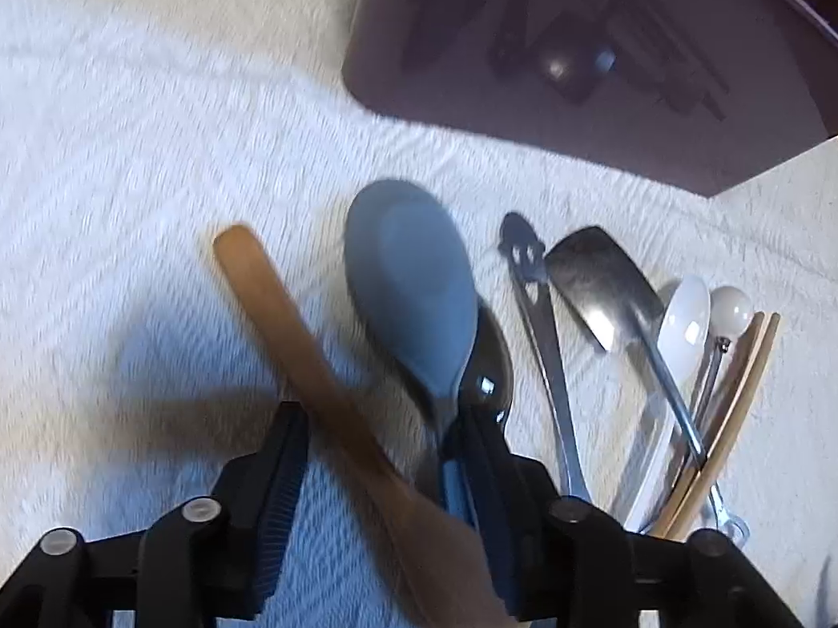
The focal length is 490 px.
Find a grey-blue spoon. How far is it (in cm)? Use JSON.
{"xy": [412, 290], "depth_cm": 12.6}
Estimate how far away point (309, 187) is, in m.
0.143
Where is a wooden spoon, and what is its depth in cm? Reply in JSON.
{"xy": [341, 417], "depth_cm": 12.8}
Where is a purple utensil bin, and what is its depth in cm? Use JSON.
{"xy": [614, 10], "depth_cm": 9.6}
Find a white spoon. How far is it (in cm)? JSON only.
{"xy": [682, 322], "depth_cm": 15.9}
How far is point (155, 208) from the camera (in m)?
0.130
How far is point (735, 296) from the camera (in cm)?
16.3
